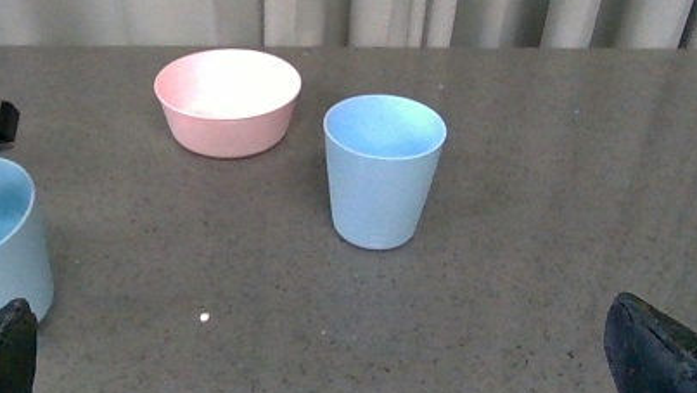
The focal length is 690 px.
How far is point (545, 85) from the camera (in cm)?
66.4
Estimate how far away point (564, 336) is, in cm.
40.1
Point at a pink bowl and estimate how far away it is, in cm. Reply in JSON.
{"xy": [229, 99], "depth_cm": 62.4}
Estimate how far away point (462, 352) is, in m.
0.390
